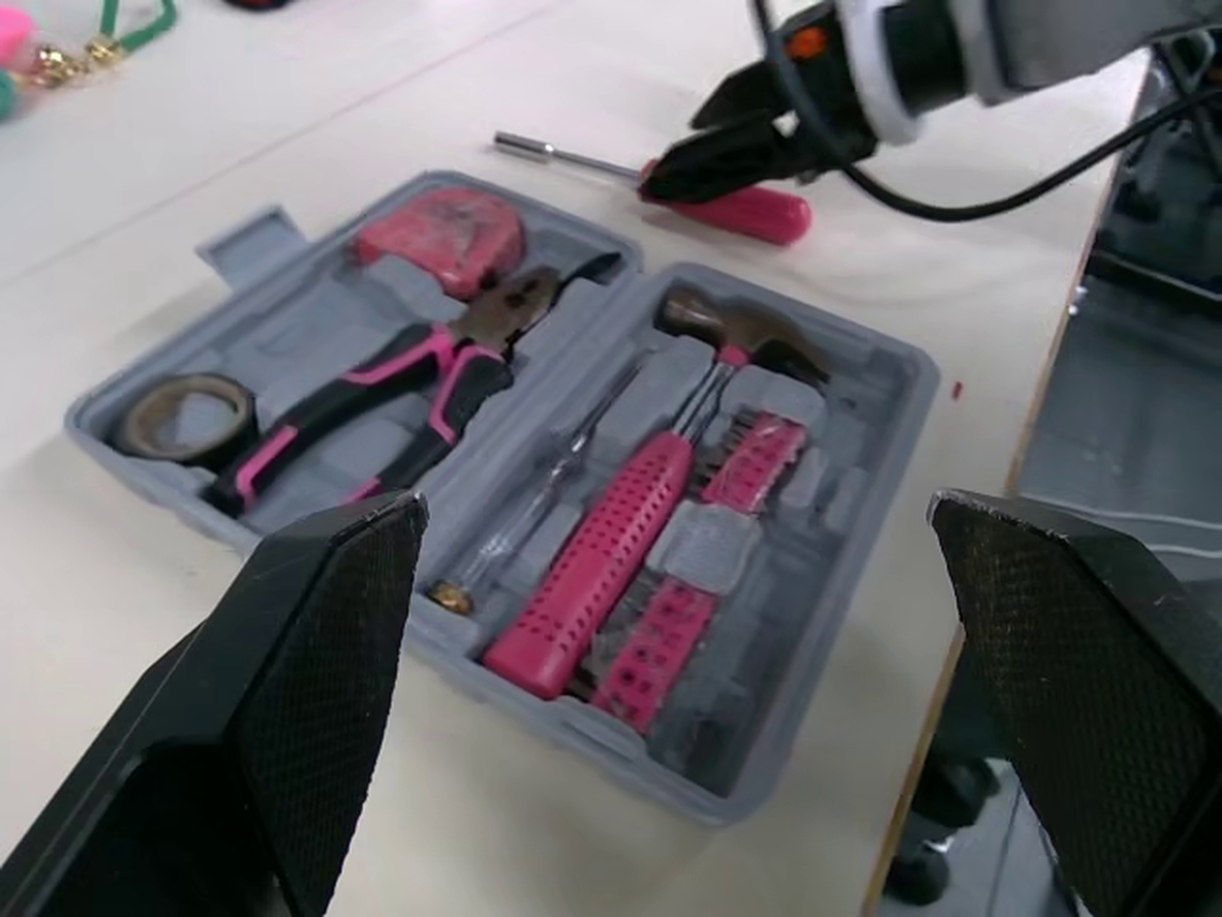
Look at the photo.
Q1. Set the gripper width for the black tape roll at (138, 434): how wide is it? Give it in centimetres.
A1. Just about 4.4 centimeters.

Q2. Depth of the black tape roll at (138, 434) from the viewer? Give it in centimetres.
A2. 24.5 centimeters, roughly.

Q3. Estimate how far from the lens the hammer at (541, 648) is. Give it in centimetres.
A3. I'd say 20.3 centimeters.

Q4. depth from camera for the grey plastic tool case at (308, 310)
Give it in centimetres.
A4. It's 29.5 centimeters away.

